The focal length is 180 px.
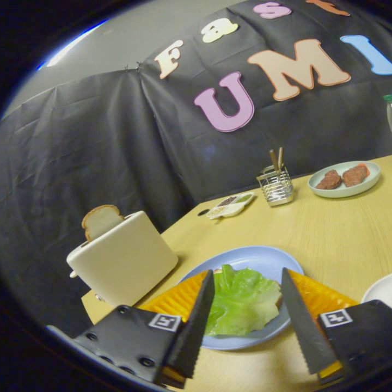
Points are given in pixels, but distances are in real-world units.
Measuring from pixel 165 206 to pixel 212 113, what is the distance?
0.62m

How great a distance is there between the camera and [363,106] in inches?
13.98

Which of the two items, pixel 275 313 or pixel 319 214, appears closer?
pixel 275 313

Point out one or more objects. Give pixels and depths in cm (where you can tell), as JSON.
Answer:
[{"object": "counter", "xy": [386, 228], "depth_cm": 14.5}, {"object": "greens", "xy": [240, 301]}, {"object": "wire holder", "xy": [276, 188]}, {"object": "pale green plate", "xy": [345, 188]}, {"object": "blue plate", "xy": [256, 260], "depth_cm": 25.6}, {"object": "small divided dish", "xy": [231, 206], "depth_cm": 60.5}]

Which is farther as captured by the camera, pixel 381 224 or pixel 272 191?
pixel 272 191

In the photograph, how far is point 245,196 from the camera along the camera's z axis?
62.5 cm

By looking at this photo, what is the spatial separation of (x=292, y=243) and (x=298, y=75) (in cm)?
72.4

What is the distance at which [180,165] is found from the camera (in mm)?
1026

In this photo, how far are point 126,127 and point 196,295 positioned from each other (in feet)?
3.64

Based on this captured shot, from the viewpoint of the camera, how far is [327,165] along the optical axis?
22.26 inches

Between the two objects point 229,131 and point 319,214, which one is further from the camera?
point 229,131

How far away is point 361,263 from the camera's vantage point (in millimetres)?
134

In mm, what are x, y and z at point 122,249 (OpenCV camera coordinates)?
(-153, 115, 320)

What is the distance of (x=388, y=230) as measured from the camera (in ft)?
0.46

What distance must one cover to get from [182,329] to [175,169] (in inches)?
40.89

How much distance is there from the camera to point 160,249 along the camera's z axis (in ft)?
1.24

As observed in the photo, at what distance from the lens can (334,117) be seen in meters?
0.46

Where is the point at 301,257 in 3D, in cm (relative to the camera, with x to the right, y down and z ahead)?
(15.5, 10.9, 22.1)
